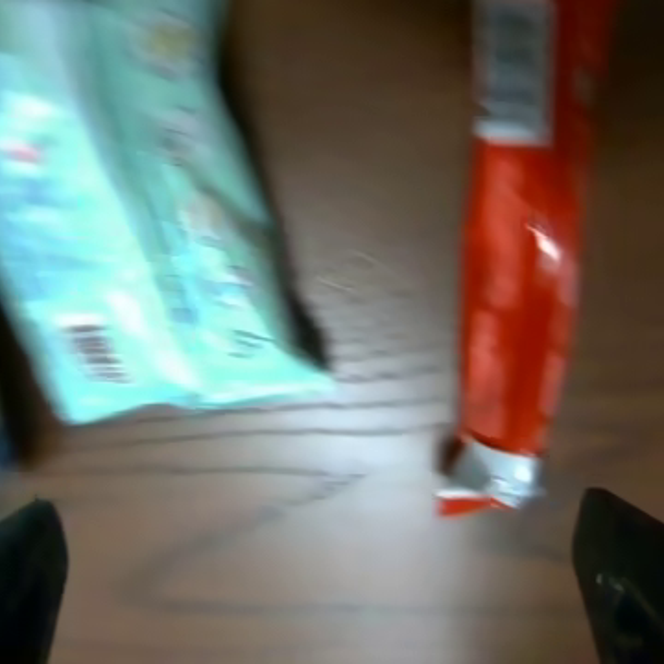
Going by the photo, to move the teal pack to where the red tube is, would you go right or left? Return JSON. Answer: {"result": "right"}
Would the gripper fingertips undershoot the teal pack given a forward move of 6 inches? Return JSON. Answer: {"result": false}
